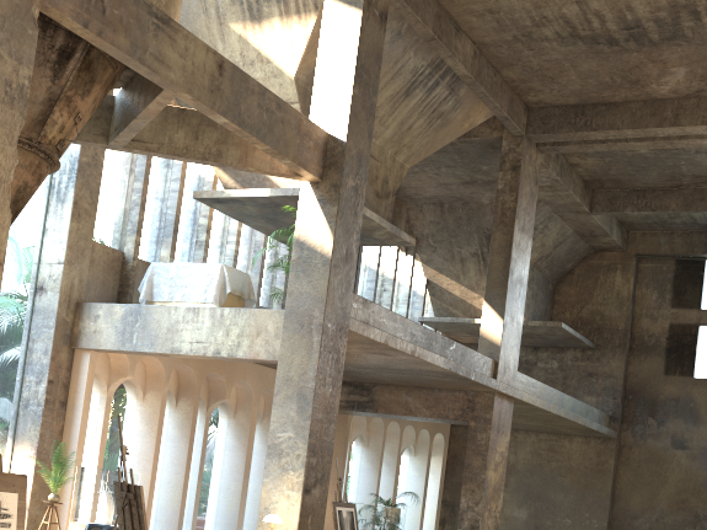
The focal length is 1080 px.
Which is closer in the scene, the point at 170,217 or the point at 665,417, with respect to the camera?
the point at 170,217

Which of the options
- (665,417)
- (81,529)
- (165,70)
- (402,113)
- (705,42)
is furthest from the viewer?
(665,417)

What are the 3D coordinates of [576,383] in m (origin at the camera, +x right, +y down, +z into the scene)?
(5.92, 3.17, 29.16)

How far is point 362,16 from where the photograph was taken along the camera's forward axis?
48.8ft

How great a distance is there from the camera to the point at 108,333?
16083 millimetres

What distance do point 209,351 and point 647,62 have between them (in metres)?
9.05

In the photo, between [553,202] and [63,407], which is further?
[553,202]

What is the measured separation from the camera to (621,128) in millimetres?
20639

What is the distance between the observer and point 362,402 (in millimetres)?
21621

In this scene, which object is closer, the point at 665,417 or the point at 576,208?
the point at 576,208

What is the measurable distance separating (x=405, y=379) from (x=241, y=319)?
228 inches

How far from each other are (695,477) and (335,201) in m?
17.1

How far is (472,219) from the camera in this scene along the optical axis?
87.5 ft

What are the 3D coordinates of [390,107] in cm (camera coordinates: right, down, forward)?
(61, -267, 1916)

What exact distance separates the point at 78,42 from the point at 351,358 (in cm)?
809

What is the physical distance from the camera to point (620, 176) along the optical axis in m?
25.1

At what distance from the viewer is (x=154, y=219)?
5706cm

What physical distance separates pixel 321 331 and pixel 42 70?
4880 millimetres

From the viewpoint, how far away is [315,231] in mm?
14407

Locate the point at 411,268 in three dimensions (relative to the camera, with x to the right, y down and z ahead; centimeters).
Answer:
(143, 12, 2746)

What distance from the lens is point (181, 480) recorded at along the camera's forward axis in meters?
18.5

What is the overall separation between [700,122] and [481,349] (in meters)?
5.53

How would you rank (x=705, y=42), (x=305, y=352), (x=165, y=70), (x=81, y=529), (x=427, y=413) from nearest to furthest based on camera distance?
(x=165, y=70), (x=305, y=352), (x=81, y=529), (x=705, y=42), (x=427, y=413)
